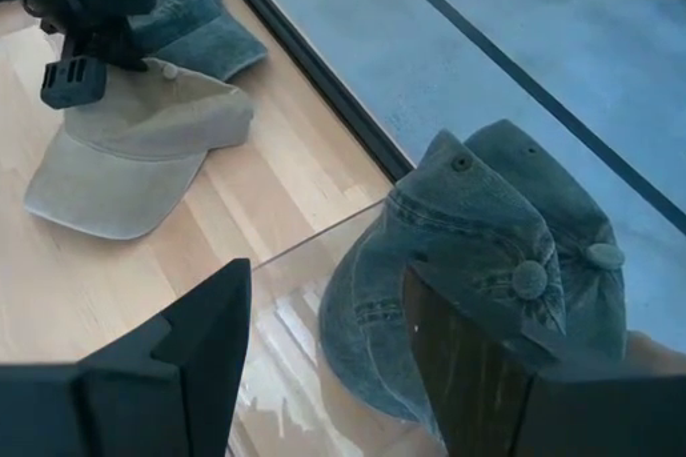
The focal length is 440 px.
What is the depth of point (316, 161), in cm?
45.9
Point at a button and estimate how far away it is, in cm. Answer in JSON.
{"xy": [530, 275], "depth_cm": 18.5}
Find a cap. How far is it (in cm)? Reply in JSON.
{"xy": [504, 145], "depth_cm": 26.0}
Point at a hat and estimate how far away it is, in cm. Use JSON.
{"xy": [133, 141], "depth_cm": 39.5}
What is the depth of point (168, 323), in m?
0.070
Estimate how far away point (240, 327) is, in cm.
9.0
